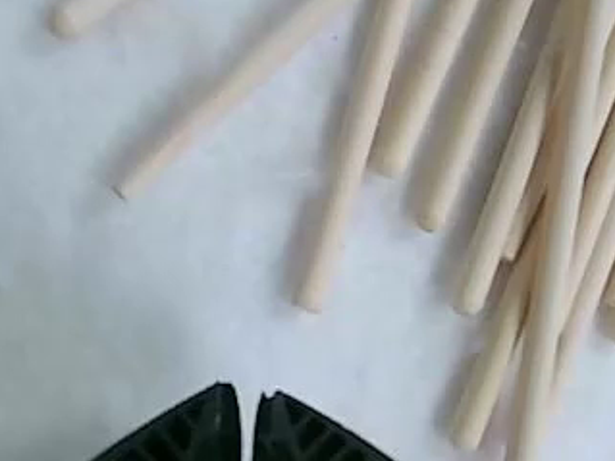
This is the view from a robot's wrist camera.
[INFO] the spot at column 585, row 162 to the chopsticks at column 581, row 112 dist: 0.9 centimeters
[INFO] true distance the spot at column 70, row 357 to the spot at column 442, row 33: 9.1 centimeters
[INFO] the chopsticks at column 581, row 112 z distance from camera: 17.1 centimeters
[INFO] far object the spot at column 70, row 357 vs the spot at column 442, row 33: the spot at column 442, row 33
[INFO] range the spot at column 320, row 236 to the spot at column 608, row 226: 6.1 centimeters
[INFO] estimated depth of the spot at column 320, row 236: 15.9 centimeters
[INFO] Euclidean distance the spot at column 101, row 189 to the spot at column 359, row 425: 6.3 centimeters
[INFO] the spot at column 608, row 226 depth value: 17.8 centimeters
